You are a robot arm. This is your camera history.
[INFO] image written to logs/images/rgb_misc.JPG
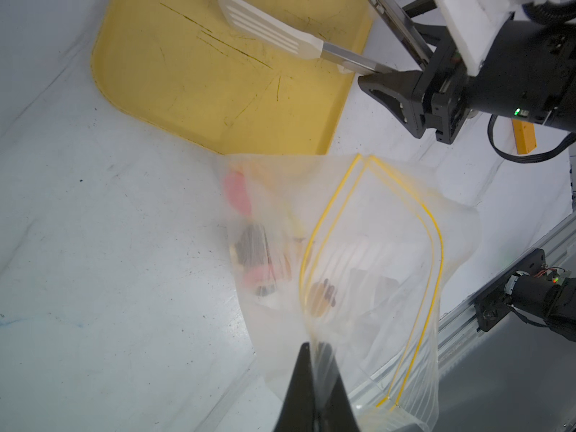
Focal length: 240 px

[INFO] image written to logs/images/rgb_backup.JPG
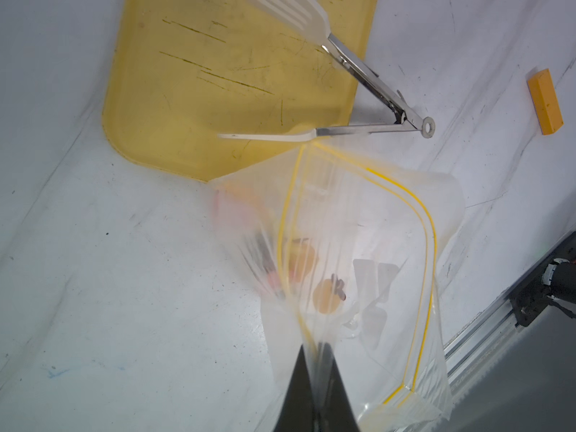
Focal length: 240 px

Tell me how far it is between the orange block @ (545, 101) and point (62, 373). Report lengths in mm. 673 millimeters
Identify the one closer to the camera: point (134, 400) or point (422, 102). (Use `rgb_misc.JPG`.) point (422, 102)
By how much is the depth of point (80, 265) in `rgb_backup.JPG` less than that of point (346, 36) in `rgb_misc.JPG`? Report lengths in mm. 42 millimeters
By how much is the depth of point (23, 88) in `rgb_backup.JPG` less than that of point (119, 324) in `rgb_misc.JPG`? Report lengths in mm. 37 millimeters
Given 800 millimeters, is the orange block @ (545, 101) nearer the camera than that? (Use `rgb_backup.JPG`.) yes
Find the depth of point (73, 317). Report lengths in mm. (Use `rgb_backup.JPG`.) 238 millimeters
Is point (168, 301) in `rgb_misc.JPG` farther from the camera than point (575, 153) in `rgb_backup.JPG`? no
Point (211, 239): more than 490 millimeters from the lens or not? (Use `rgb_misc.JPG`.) no
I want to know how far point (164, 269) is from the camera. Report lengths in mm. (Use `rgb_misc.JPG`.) 256 millimeters
